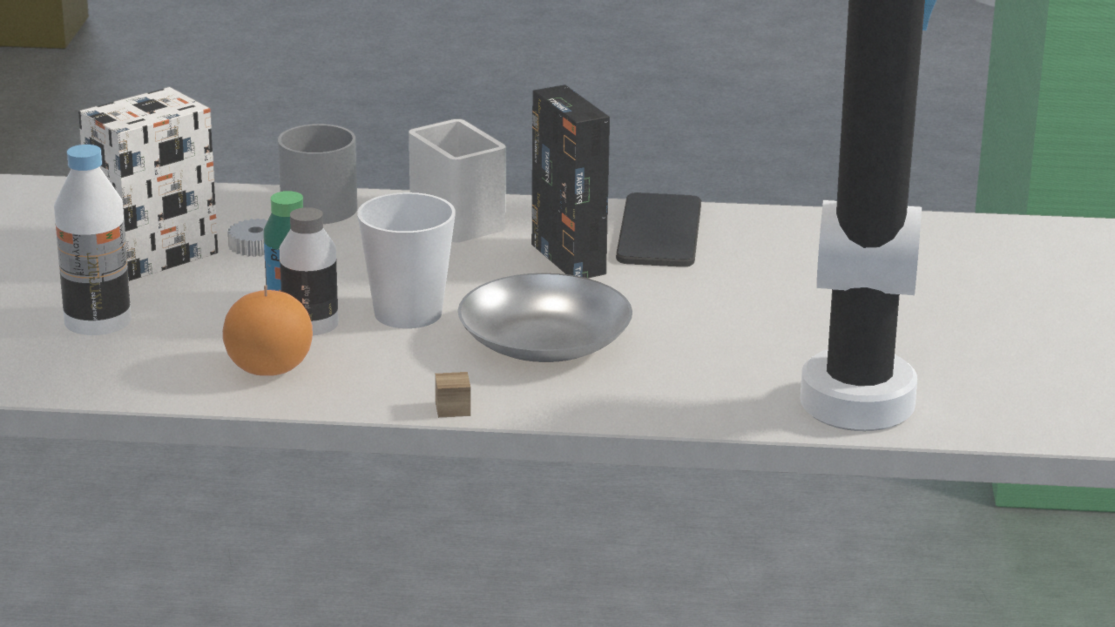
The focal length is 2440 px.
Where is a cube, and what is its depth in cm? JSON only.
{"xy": [453, 394], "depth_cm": 210.7}
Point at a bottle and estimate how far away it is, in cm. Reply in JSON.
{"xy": [91, 247], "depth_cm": 220.9}
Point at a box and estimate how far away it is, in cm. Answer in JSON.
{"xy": [158, 176], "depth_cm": 232.9}
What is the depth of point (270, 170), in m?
4.351
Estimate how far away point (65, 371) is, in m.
2.184
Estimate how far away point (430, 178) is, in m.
2.444
